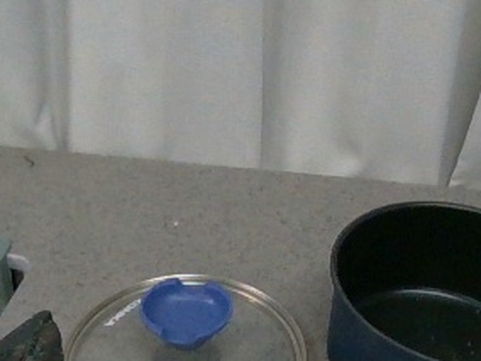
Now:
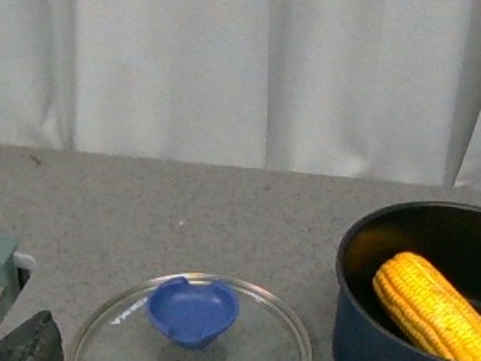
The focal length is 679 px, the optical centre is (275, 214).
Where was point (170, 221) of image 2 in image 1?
[164, 221]
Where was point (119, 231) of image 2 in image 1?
[113, 232]
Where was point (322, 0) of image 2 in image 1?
[316, 0]
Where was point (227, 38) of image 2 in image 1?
[221, 37]
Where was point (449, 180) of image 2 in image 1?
[444, 179]
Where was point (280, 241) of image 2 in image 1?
[275, 241]
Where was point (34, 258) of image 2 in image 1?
[28, 259]
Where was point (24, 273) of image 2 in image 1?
[18, 275]
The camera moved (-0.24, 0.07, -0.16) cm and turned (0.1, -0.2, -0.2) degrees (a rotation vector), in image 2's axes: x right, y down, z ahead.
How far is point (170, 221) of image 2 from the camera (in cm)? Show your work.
Same point in image 1: (164, 221)
Lens distortion: small
Corrected for the turn = (164, 221) rotated by (-0.1, 0.2, 0.2) degrees = (166, 222)
Shift in x = 166 - 170 = -4 px, too small to triangulate
Depth by eye ≈ 63.1 cm
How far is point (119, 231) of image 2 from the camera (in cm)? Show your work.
Same point in image 1: (113, 232)
Lens distortion: small
Corrected for the turn = (113, 232) rotated by (-0.1, 0.2, 0.2) degrees = (115, 233)
Shift in x = 115 - 119 = -4 px, too small to triangulate
Depth by eye ≈ 61.5 cm
